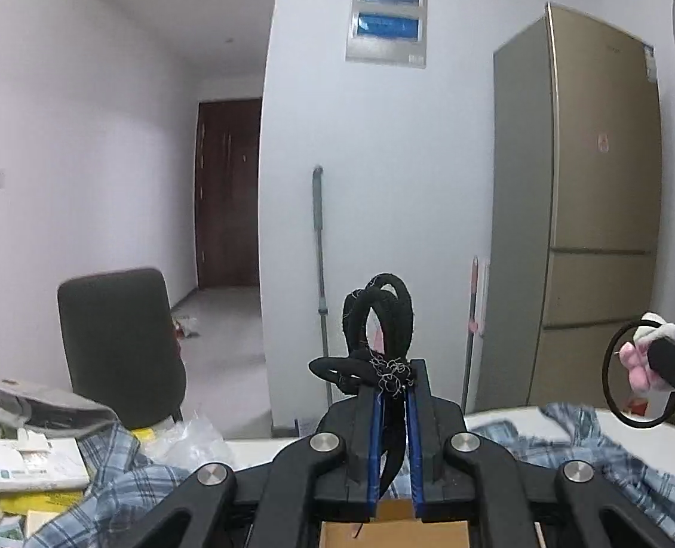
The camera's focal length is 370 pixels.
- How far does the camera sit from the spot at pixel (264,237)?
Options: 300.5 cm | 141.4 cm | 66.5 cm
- 141.4 cm
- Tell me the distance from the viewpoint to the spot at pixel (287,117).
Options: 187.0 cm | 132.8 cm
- 132.8 cm
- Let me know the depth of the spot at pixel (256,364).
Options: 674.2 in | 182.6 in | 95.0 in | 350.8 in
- 95.0 in
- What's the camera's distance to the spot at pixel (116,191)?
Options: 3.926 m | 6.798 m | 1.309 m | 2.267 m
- 2.267 m
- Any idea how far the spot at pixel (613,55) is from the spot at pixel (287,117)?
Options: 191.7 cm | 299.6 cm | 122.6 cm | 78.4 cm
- 122.6 cm
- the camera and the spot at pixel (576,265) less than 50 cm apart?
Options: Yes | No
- No
